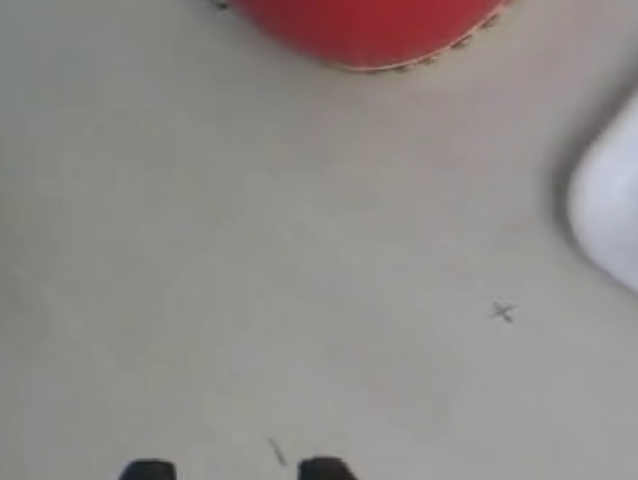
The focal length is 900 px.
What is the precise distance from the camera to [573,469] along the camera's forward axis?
0.987 ft

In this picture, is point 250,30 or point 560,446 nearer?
point 560,446

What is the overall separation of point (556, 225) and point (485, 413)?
0.071m

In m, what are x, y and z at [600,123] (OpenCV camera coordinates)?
(0.099, -0.041, 0.335)

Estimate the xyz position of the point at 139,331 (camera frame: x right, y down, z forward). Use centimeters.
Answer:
(-8.6, 4.4, 42.2)

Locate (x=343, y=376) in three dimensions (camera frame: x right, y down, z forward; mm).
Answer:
(10, 54, 356)

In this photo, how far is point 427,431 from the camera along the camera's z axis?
13.03 inches

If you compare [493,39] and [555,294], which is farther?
[493,39]

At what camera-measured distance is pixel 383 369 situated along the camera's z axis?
34.8cm

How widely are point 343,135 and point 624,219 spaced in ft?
0.409

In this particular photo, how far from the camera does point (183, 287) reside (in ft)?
1.365

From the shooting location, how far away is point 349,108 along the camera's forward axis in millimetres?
396

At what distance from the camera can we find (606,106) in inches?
13.21

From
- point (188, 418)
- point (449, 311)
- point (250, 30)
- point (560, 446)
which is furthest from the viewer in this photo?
point (250, 30)

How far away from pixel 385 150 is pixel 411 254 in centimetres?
4.9

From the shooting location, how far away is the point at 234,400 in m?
0.381

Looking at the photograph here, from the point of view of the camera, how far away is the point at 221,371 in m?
0.389

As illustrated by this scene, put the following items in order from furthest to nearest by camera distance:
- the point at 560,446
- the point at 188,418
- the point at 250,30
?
the point at 250,30 → the point at 188,418 → the point at 560,446

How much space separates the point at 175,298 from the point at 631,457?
20.9 cm

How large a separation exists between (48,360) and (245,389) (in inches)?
5.07

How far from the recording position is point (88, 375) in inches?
17.02

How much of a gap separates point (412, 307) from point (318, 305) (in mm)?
43

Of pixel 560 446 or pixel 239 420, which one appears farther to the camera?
pixel 239 420
